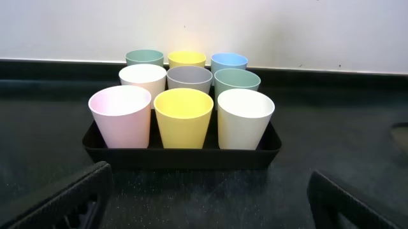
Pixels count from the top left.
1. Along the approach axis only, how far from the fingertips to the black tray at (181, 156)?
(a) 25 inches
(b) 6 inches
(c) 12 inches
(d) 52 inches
b
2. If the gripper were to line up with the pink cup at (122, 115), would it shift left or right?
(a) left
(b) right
a
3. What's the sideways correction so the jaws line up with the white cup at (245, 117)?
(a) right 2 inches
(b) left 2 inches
a
